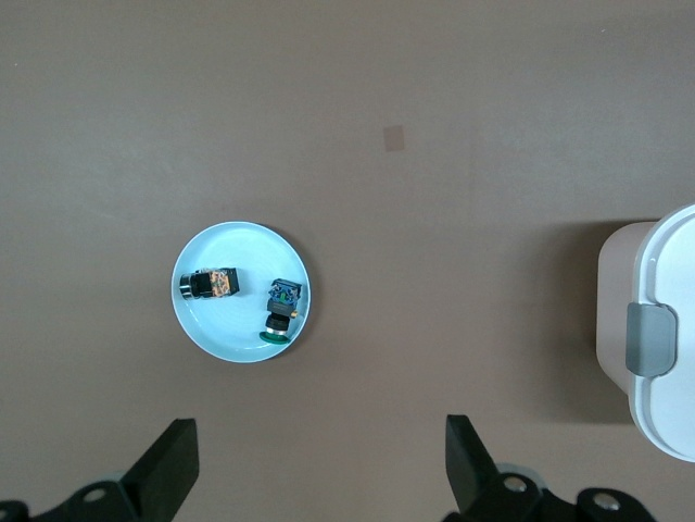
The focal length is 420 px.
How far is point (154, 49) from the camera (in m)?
0.535
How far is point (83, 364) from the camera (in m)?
0.600
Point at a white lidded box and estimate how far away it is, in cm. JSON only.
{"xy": [662, 336], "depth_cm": 36.4}
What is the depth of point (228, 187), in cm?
54.6
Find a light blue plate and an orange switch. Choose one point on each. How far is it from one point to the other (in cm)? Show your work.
Light blue plate: at (234, 334), depth ≈ 56.5 cm
Orange switch: at (211, 284), depth ≈ 53.0 cm
Offset in the image plane ≈ 7.1 cm
Depth offset = 56.5 − 53.0 = 3.5 cm
Distance = √(offset in the image plane² + depth offset²) = √(7.1² + 3.5²) = 7.9 cm
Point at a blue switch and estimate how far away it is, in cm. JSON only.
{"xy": [283, 306], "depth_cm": 52.9}
